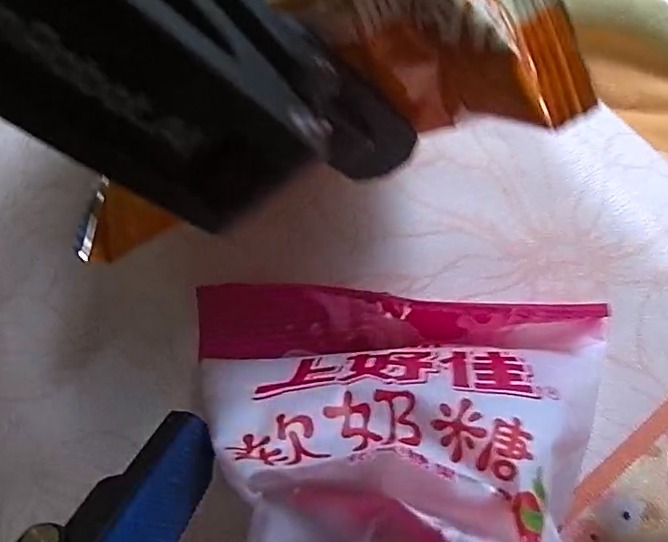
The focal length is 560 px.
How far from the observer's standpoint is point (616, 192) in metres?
0.138

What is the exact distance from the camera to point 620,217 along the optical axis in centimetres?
13.5

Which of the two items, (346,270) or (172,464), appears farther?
(346,270)

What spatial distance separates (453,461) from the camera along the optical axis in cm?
8.5

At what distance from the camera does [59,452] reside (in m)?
0.142

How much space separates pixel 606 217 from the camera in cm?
13.6

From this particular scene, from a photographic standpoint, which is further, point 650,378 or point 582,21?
point 582,21

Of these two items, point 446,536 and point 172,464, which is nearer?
point 446,536

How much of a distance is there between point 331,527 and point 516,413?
3.7 centimetres

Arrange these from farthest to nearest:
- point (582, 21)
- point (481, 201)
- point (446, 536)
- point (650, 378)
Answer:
point (582, 21), point (481, 201), point (650, 378), point (446, 536)

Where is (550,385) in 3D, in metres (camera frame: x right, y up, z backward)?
(0.040, -0.022, -0.097)

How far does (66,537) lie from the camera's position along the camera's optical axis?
7.2 centimetres

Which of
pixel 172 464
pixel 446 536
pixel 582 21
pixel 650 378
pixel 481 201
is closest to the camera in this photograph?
pixel 446 536

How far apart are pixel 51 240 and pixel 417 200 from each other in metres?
0.117

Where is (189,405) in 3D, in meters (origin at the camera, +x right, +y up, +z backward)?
(-0.038, -0.034, -0.138)

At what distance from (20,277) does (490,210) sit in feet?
0.488

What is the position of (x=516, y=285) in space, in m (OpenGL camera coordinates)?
(0.045, -0.004, -0.133)

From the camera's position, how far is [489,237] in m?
0.139

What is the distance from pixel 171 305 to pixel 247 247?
2.6 cm

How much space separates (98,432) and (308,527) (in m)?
0.083

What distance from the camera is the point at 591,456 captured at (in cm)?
11.6

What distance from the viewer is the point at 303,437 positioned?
0.308 ft

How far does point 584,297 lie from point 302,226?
76mm
